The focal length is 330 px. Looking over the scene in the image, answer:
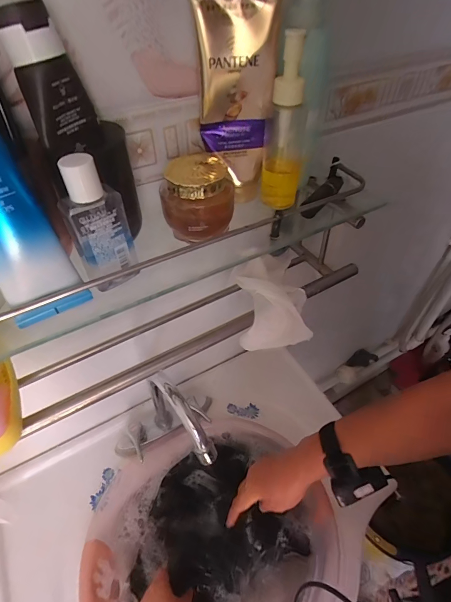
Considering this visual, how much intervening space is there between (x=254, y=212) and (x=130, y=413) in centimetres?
43.6

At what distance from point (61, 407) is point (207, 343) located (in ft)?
0.545

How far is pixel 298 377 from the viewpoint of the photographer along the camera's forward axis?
2.091ft

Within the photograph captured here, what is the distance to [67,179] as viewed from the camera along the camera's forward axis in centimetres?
22.7

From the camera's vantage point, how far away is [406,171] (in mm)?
683

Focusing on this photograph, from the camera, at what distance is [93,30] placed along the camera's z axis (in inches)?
10.36

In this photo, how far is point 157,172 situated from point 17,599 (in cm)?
58.8

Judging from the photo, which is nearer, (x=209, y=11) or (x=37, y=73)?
(x=37, y=73)

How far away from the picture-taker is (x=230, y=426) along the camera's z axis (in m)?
0.599

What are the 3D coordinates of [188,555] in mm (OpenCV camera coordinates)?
(-51, 350, 453)

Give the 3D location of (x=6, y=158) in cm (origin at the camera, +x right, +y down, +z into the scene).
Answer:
(-14.1, -9.2, 21.3)

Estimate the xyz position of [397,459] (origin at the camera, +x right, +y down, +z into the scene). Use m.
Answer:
(0.201, 0.185, 0.386)

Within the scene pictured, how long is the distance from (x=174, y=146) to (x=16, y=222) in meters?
0.193

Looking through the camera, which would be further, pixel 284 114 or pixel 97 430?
pixel 97 430

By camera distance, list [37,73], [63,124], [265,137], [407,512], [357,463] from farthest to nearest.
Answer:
[407,512]
[357,463]
[265,137]
[63,124]
[37,73]

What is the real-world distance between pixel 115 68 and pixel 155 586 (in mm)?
538

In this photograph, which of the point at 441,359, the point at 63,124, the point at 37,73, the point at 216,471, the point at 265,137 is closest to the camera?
the point at 37,73

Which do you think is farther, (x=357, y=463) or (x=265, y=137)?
(x=357, y=463)

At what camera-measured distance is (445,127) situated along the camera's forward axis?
1.928 ft

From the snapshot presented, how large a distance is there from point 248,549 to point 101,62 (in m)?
0.601

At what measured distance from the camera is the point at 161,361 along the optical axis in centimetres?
37.5

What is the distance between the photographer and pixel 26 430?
323 millimetres

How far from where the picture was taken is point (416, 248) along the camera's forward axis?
1000 millimetres
